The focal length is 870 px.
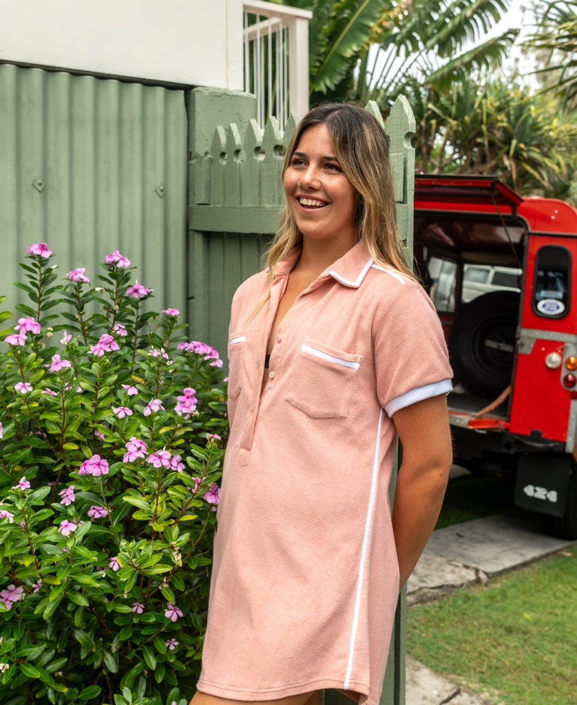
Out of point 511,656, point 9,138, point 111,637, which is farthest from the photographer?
point 511,656

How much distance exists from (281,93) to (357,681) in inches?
256

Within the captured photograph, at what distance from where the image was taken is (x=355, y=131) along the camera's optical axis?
215 centimetres

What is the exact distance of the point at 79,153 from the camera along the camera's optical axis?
3.76 metres

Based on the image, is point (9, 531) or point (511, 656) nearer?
point (9, 531)

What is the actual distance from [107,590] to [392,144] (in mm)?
1645

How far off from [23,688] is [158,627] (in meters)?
0.43

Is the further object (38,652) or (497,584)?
(497,584)

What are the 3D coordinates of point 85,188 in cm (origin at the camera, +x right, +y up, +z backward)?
(-88, 71, -378)

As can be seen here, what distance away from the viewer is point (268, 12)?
6.91 metres

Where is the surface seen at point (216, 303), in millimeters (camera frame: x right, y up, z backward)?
(-331, 224, -4012)

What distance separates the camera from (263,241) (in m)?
3.59

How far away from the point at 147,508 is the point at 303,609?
79 centimetres

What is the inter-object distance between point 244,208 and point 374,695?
2.15 m

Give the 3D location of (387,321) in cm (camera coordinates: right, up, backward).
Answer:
(23, 7, -204)

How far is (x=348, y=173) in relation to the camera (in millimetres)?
2145

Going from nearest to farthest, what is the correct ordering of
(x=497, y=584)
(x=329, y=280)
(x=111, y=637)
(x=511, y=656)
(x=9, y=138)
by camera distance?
1. (x=329, y=280)
2. (x=111, y=637)
3. (x=9, y=138)
4. (x=511, y=656)
5. (x=497, y=584)

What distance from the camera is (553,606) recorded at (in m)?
5.52

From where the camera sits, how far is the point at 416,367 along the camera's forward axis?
2.02m

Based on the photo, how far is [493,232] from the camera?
7.25 meters

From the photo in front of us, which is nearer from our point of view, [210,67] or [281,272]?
[281,272]

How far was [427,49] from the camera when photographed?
13.9 metres

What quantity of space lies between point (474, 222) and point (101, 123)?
396 cm
